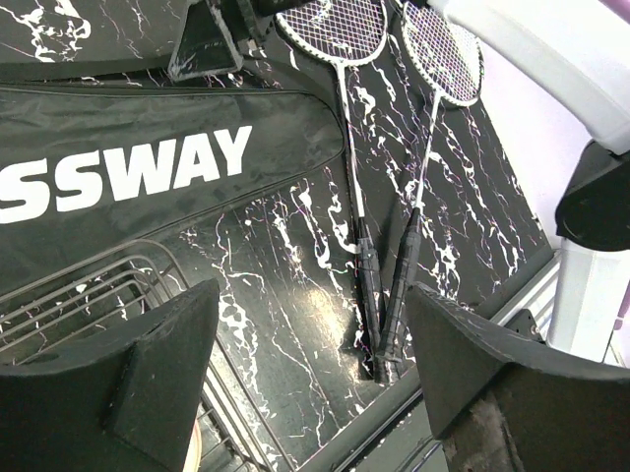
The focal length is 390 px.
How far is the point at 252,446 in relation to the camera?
380 mm

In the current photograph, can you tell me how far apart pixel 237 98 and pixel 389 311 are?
302 mm

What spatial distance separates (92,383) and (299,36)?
20.23 inches

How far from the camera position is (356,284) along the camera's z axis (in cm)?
47.6

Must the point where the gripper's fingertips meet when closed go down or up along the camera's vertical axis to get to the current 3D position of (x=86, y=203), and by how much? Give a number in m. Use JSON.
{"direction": "up", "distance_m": 0.053}

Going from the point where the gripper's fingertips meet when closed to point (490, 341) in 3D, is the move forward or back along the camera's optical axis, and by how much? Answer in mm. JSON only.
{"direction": "back", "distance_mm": 63}

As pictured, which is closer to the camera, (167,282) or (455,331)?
(455,331)

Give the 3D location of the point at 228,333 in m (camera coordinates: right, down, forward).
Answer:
(-0.089, 0.096, 0.389)

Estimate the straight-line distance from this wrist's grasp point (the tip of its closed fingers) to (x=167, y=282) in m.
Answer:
0.26

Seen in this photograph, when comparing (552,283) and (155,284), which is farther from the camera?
(552,283)

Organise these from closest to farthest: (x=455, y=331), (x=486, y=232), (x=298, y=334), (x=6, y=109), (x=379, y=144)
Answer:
1. (x=455, y=331)
2. (x=6, y=109)
3. (x=298, y=334)
4. (x=379, y=144)
5. (x=486, y=232)

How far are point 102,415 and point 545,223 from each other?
80.2 cm

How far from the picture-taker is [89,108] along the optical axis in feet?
1.18

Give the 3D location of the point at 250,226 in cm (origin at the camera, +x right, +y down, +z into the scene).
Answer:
(-7.2, -1.4, 42.1)

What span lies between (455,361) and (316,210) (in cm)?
37.7

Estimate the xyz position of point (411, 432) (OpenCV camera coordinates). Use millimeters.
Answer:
(119, 241, 476)

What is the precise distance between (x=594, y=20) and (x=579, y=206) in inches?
5.07

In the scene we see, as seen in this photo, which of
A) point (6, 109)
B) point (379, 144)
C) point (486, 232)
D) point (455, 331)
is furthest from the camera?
point (486, 232)

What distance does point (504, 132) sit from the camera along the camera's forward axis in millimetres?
691

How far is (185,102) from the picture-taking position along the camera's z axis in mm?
408

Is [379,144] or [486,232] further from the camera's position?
[486,232]

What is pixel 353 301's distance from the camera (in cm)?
46.9

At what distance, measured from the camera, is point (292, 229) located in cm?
44.5

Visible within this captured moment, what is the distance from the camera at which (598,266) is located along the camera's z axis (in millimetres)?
333

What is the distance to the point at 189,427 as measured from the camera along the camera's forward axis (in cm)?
11.5

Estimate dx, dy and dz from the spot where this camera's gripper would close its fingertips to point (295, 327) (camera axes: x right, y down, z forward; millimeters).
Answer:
(-21, 79, 276)

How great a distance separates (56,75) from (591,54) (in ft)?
1.42
